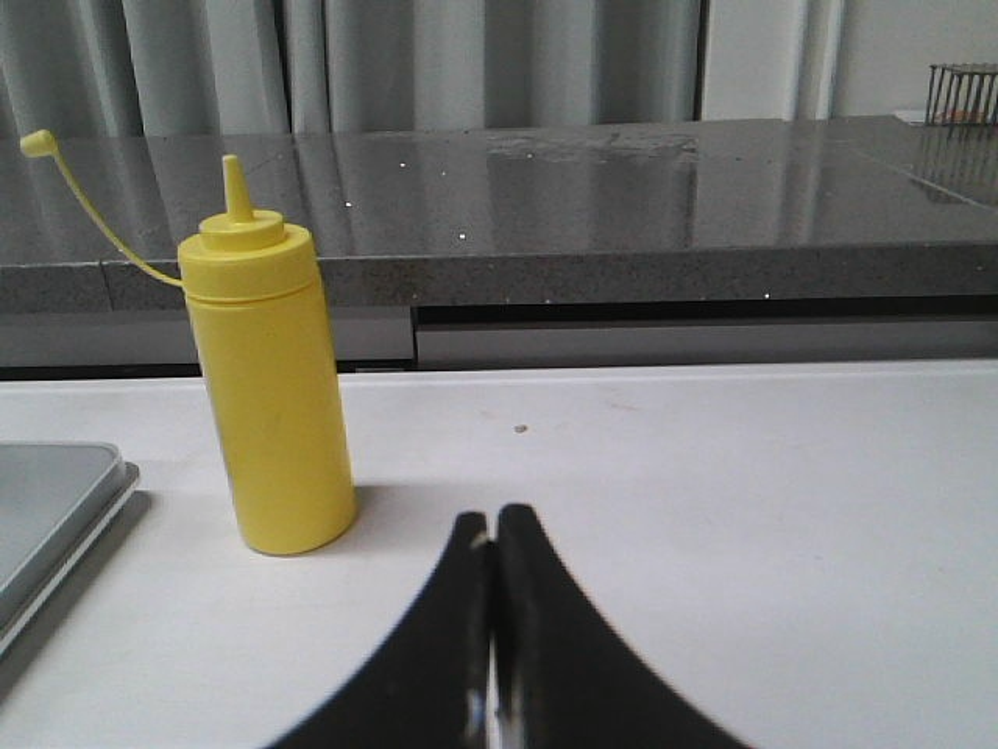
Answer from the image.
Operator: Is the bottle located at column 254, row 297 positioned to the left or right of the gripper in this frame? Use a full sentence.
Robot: To line up with the bottle located at column 254, row 297, the gripper must shift left.
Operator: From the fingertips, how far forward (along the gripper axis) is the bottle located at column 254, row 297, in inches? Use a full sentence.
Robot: For the fingertips to be even with the bottle located at column 254, row 297, the arm must advance 9.0 inches.
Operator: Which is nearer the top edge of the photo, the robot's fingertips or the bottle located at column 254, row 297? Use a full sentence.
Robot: The bottle located at column 254, row 297 is closer to the top edge than the robot's fingertips.
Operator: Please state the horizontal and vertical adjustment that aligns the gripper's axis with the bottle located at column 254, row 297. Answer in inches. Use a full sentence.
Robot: To center the bottle located at column 254, row 297 on the tool axis, the gripper moves 4.3 inches to the left and 0.9 inches down.
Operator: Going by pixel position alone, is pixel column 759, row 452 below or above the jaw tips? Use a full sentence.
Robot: In the frame, pixel column 759, row 452 is above the jaw tips.
